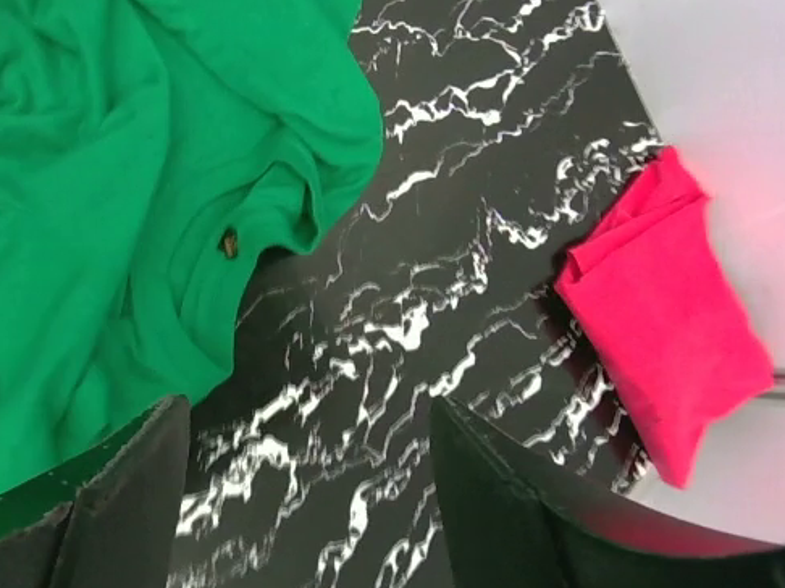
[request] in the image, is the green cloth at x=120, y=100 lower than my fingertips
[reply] No.
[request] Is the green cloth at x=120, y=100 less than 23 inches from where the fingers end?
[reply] Yes.
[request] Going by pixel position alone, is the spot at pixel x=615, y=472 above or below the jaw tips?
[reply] Below.
